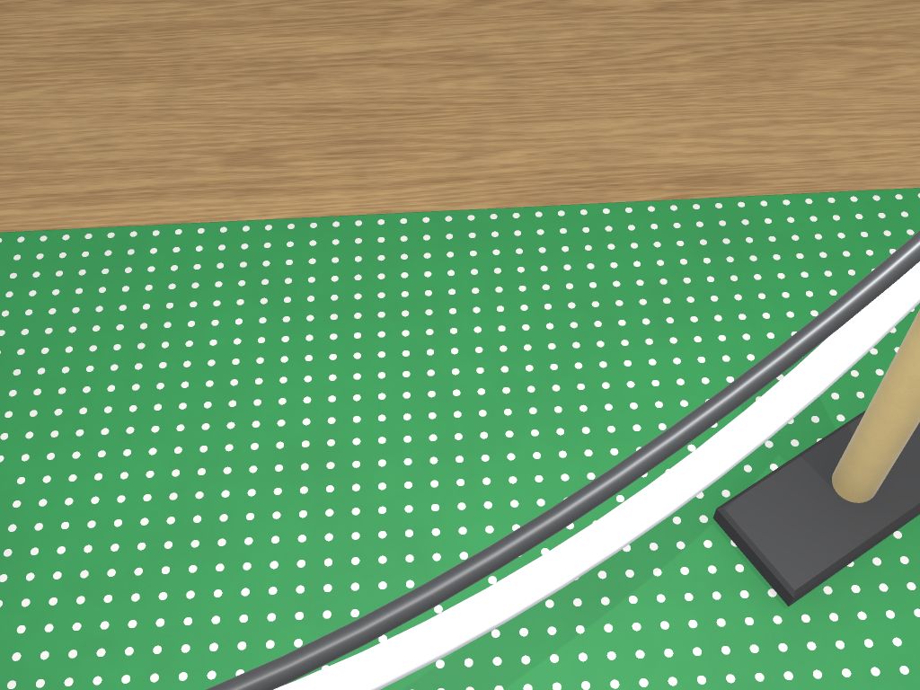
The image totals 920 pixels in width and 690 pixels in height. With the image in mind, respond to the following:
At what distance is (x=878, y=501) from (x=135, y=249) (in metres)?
0.421

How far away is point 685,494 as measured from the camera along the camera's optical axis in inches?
15.50

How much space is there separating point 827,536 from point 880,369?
11.2cm

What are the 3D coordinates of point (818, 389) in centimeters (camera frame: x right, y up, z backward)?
(12.0, -1.5, -39.2)

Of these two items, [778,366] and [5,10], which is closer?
[778,366]

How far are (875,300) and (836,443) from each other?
0.657 ft

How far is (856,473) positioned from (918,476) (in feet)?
0.155

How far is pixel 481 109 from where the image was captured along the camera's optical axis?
169.2cm

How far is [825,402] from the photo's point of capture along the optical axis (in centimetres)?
59.9

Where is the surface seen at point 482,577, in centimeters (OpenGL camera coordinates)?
(0.6, -6.8, -34.2)

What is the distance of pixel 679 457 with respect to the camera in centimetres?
58.4

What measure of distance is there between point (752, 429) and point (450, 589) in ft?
0.407

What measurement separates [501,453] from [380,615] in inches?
10.43

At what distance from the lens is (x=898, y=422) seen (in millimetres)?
488

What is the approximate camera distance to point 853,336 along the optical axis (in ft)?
1.271

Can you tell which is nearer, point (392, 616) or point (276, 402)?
point (392, 616)

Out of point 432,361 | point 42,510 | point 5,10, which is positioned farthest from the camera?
point 5,10

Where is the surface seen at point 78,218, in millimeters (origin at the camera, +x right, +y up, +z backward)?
(-523, 173, -1599)

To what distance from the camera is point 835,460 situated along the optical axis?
1.852 feet

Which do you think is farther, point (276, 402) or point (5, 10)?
point (5, 10)

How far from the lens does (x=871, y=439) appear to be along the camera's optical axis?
508mm

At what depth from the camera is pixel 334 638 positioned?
1.054ft

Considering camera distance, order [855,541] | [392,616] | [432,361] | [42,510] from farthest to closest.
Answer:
[432,361] → [42,510] → [855,541] → [392,616]
